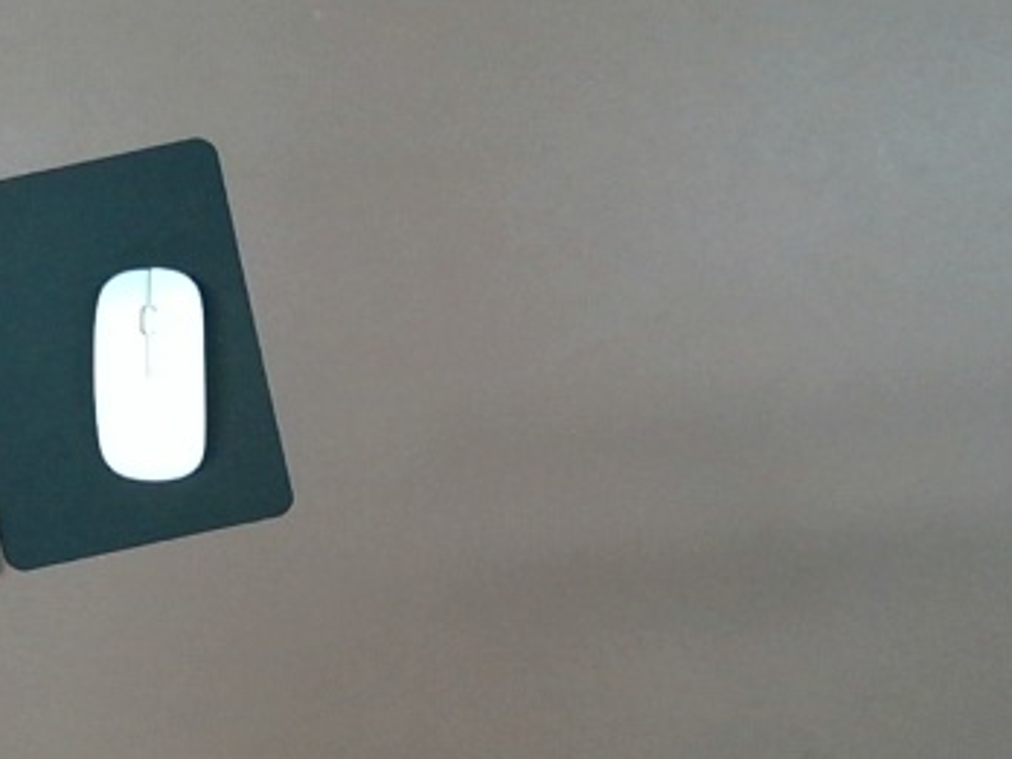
If every pixel's y were replaced by height minus y, which side would the white mouse land on, left or right? Left
If the photo were mistakenly rotated 180 degrees and then flipped top-to-bottom, which side of centre would the white mouse be on, left or right? Right
